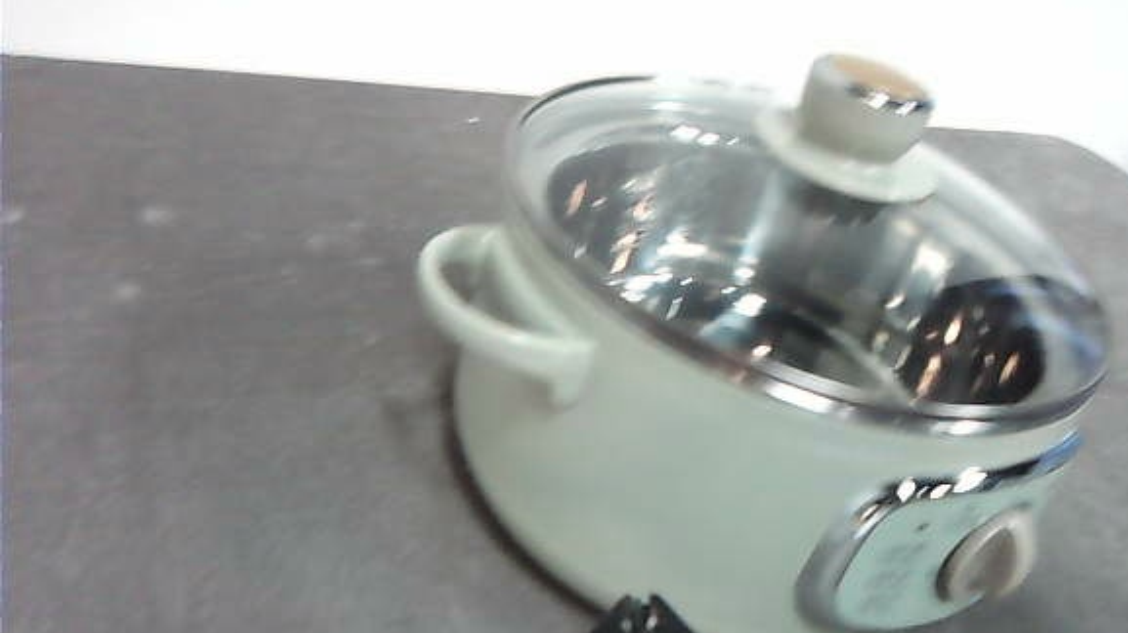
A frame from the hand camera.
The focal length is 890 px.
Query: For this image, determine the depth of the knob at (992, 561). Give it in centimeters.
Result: About 30 centimeters.
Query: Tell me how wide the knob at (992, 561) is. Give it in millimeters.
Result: About 36 millimeters.
